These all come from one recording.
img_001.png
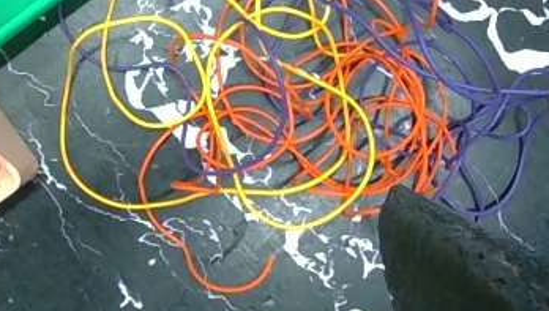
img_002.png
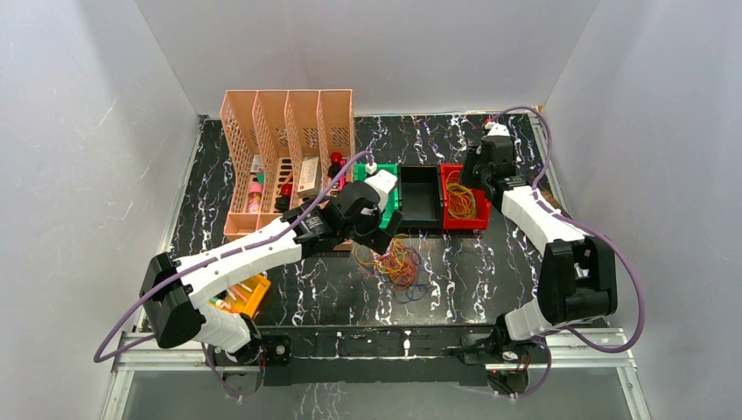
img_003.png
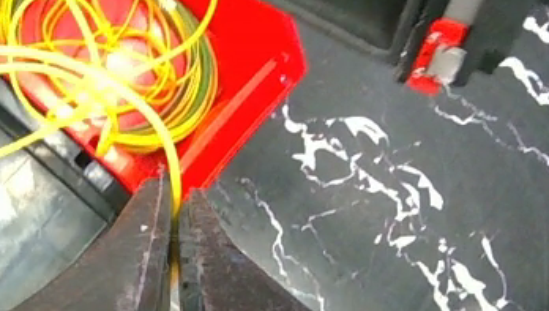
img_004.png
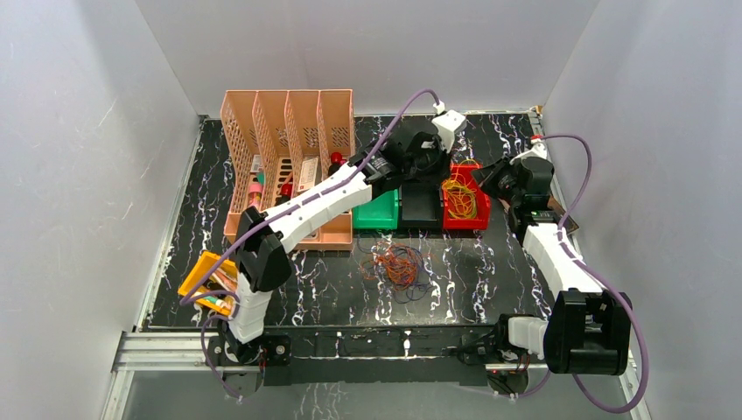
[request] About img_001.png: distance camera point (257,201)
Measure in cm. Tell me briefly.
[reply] The distance from the camera to point (257,201) is 32.1 centimeters.
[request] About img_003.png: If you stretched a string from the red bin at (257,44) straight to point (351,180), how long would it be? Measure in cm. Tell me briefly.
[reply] Point (351,180) lies at a distance from the red bin at (257,44) of about 10.2 centimeters.
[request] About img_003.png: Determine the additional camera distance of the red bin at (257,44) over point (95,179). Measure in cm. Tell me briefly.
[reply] Measured from the camera, the red bin at (257,44) sits behind point (95,179) by 7.9 centimeters.
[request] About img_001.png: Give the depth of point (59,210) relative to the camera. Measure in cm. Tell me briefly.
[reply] Point (59,210) is at a depth of 30.7 centimeters.
